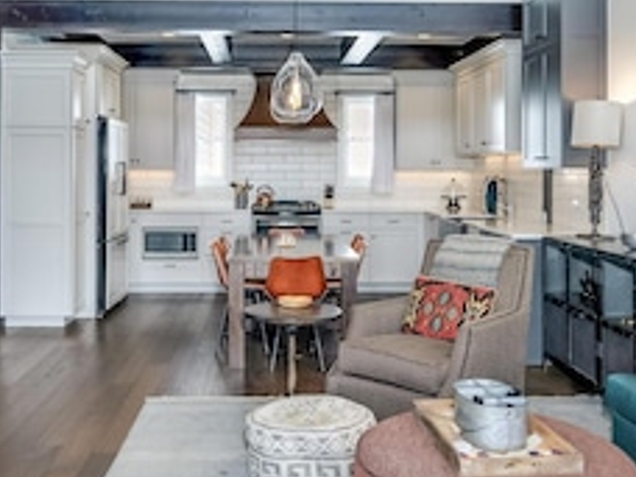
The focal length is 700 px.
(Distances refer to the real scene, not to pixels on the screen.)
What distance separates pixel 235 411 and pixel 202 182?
4.09 meters

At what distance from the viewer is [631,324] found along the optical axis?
12.7ft

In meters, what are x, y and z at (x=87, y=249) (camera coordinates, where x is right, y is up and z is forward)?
(-1.97, -0.07, 5.89)

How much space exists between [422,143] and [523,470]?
589cm

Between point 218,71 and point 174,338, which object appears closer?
point 174,338

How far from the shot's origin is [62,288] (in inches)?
224

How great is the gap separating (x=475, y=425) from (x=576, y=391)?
8.60 ft

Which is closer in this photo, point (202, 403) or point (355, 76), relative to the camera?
point (202, 403)

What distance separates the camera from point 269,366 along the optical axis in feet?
15.4

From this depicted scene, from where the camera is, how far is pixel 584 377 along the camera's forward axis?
447cm

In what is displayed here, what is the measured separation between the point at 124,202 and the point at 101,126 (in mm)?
1028

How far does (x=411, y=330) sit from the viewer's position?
378 centimetres

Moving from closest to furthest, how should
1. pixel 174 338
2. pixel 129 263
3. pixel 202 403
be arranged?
pixel 202 403, pixel 174 338, pixel 129 263

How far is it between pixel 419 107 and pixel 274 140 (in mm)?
1623

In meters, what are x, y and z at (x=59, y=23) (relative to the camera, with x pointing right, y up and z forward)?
(-2.04, 1.70, 5.28)

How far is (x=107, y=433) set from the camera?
11.6ft

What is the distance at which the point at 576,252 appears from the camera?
4492mm

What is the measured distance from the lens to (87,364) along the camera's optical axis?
476cm

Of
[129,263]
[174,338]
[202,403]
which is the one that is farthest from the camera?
[129,263]

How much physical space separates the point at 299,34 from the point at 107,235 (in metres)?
2.43

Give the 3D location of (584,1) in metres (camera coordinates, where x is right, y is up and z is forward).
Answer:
(1.83, 1.66, 4.84)

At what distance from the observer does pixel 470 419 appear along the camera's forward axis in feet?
6.93
